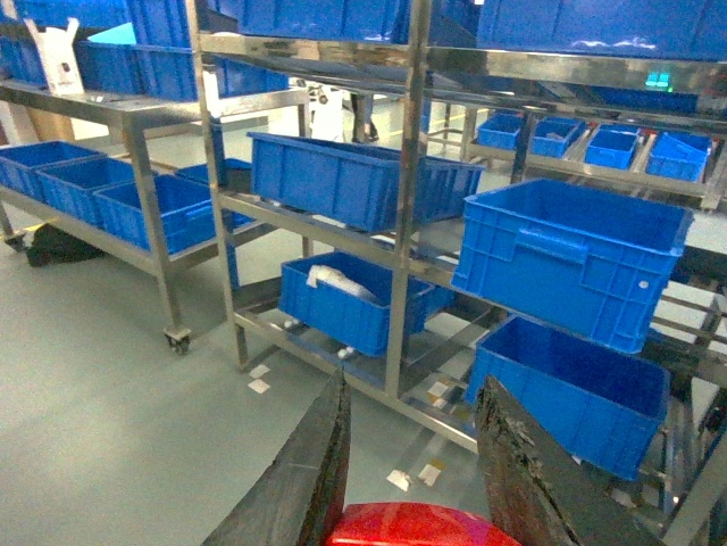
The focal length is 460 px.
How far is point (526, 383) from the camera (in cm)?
108.7
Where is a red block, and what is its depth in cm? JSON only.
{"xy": [382, 523], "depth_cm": 8.0}
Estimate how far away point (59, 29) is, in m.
1.646
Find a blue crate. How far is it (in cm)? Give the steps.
Position in the image: (579, 258)
Endpoints: (466, 227), (666, 284)
Span in pixels = sqrt((666 - 466)^2 + (284 - 227)^2) = 208 px
True span ≈ 30.6 cm
Distance from the camera = focal length * true span / span in pixels = 460 * 30.6 / 208 = 67.7 cm
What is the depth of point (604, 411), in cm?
99.0
